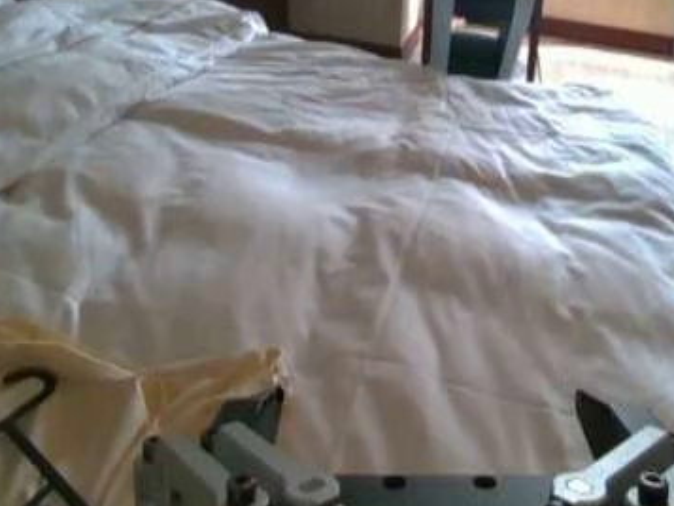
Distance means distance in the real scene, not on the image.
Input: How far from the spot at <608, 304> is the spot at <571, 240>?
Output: 13.1 centimeters
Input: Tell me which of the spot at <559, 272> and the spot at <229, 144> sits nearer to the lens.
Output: the spot at <559, 272>
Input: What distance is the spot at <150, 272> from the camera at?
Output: 82.4 centimeters
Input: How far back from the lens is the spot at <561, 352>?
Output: 70.2 centimeters
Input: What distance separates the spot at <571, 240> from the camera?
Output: 87.5 centimeters
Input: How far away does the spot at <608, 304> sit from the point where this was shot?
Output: 76.1 centimeters
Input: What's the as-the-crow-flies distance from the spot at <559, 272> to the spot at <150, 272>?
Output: 54.6 centimeters
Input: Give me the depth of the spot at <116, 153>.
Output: 105.4 centimeters
